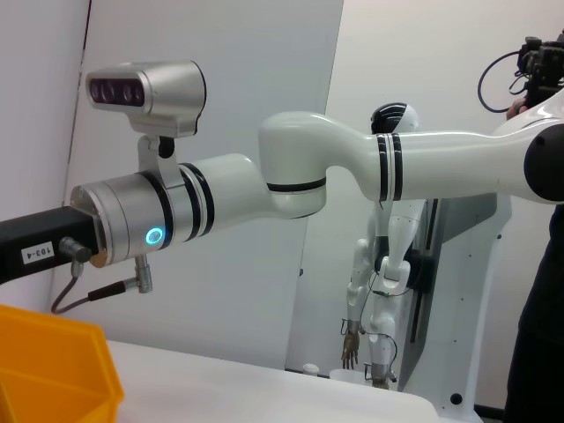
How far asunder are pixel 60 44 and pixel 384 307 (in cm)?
145.8

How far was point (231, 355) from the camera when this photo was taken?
869 millimetres

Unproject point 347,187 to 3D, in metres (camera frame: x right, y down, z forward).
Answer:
(0.365, -0.136, 2.742)

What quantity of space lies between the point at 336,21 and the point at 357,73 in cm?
194.7

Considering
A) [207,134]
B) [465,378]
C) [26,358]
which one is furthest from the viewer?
[465,378]

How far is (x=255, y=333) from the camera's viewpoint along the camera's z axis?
2.839ft

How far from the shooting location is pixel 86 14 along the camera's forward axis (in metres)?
0.86

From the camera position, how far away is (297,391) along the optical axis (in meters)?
0.75

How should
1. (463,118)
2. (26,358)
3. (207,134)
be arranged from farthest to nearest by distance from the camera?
(463,118) > (207,134) > (26,358)

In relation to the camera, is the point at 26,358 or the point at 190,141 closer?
the point at 26,358

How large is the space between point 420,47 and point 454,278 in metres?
1.24

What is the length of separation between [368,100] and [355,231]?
664mm

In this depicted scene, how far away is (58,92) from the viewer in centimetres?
81.1

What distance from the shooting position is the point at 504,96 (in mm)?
2622

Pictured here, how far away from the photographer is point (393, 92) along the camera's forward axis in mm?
2703

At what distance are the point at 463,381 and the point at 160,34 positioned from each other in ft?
5.82

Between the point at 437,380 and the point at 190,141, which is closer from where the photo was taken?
the point at 190,141

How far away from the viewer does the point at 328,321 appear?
277.3 cm

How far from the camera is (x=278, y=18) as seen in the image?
0.84 metres

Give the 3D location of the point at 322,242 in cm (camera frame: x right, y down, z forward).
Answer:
(24.1, 15.0, 276.5)

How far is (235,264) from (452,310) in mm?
1428

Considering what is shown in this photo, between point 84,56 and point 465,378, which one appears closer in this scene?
point 84,56

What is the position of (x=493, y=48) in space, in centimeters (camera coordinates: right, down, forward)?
(106.3, -80.6, 264.7)
